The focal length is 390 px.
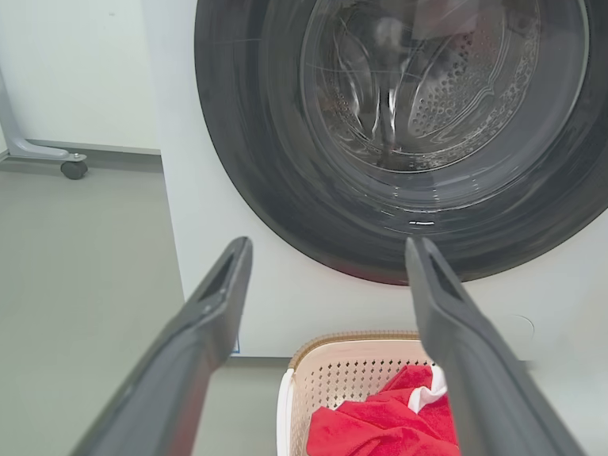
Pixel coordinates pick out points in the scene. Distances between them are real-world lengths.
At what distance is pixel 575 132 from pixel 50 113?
131.4 centimetres

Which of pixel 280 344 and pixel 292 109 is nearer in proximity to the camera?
pixel 292 109

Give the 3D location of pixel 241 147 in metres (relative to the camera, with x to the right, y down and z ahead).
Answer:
(-0.065, -0.085, 0.411)

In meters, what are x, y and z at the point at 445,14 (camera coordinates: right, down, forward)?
(0.144, -0.218, 0.384)

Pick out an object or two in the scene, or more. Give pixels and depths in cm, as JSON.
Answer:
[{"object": "laundry basket", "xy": [338, 378], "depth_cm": 53.7}]

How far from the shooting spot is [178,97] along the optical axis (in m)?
0.40

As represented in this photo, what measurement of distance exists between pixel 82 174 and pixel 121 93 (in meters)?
0.28

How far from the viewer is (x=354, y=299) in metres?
0.55

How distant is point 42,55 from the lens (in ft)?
3.48

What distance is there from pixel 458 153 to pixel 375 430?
352mm

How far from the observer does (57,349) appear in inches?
26.19

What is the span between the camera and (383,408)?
49.1 cm

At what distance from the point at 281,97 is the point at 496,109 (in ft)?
0.83

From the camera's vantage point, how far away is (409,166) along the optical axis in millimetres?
469

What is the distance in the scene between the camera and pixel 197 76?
1.230 ft

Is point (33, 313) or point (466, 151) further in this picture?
point (33, 313)

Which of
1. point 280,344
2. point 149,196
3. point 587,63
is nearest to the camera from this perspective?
point 587,63

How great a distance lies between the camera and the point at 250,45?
0.36 metres
